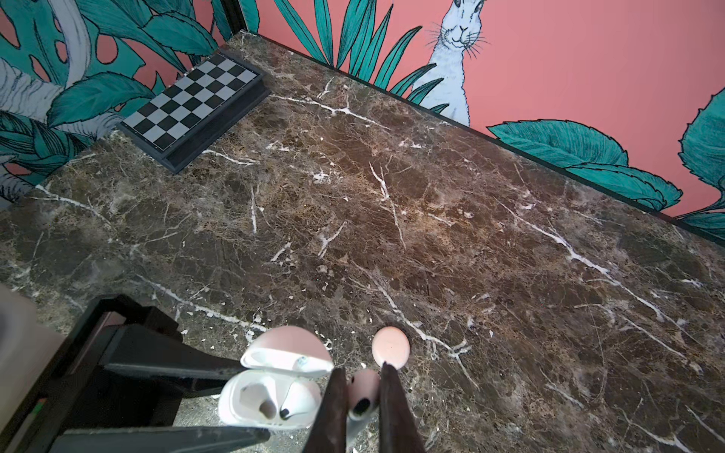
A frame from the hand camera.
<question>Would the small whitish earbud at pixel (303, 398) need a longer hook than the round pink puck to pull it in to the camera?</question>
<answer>No</answer>
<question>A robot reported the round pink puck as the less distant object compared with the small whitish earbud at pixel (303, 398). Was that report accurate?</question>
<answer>No</answer>
